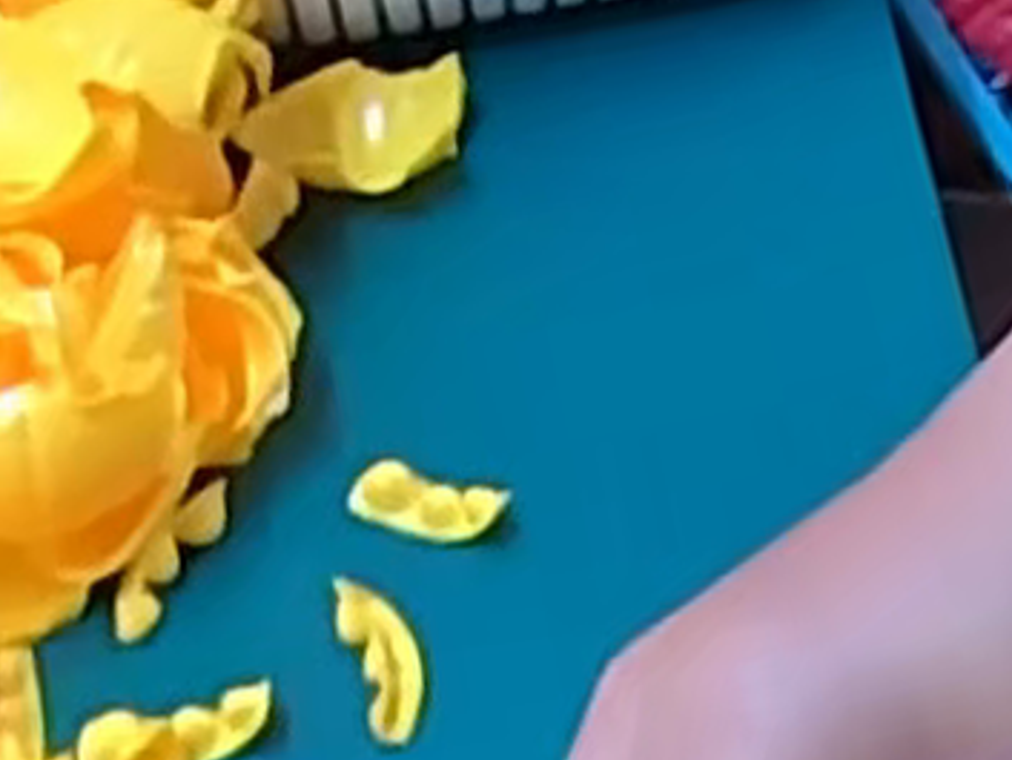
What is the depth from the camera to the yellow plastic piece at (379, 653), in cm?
34.7
